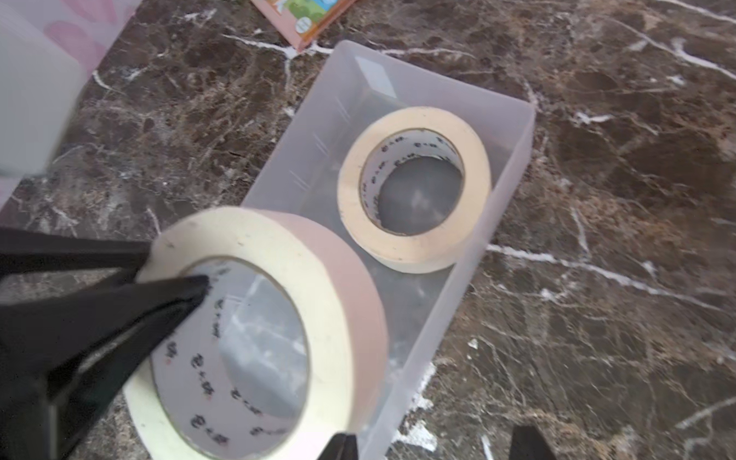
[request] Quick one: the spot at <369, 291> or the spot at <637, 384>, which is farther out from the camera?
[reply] spot at <637, 384>
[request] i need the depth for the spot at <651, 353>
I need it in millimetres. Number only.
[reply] 214
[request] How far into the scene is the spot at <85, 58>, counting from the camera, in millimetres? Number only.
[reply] 539
